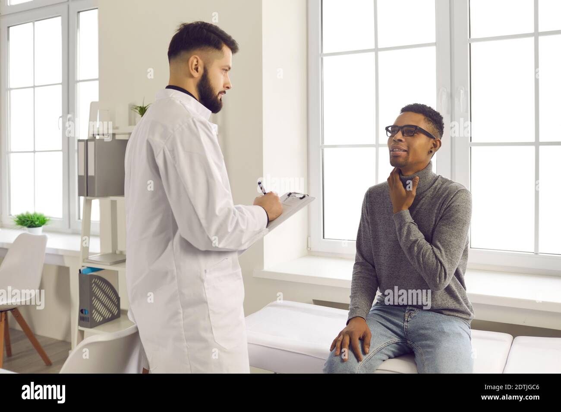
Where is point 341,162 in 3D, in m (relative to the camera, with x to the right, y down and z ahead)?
(0.33, -0.23, 2.66)

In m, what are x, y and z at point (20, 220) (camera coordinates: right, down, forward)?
(-1.85, 0.11, 3.50)

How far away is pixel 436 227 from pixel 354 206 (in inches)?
42.9

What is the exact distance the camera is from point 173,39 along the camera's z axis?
1424 mm

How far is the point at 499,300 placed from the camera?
1.90m

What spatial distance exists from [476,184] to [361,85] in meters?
0.78

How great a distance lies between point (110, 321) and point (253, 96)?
1.50 m

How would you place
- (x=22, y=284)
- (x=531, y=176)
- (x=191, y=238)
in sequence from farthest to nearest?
(x=22, y=284) → (x=531, y=176) → (x=191, y=238)

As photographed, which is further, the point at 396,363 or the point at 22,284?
the point at 22,284

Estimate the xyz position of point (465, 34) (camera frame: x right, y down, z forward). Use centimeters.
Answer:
(87, -81, 232)

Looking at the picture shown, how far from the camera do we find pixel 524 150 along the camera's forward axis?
7.41ft

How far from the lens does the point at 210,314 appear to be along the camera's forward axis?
1311mm

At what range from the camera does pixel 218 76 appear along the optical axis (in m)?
1.44

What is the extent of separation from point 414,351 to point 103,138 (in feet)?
6.07

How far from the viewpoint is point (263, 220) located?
139 cm

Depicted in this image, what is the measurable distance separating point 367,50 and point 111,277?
6.35ft

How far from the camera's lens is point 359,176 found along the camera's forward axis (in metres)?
2.62

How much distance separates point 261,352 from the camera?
1.75 meters

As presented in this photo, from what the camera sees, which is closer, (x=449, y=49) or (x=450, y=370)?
(x=450, y=370)

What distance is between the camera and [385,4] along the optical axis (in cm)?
252

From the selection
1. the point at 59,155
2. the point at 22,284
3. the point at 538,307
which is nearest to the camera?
the point at 538,307

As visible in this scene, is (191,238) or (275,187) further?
(275,187)

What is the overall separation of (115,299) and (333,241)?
1.29 m
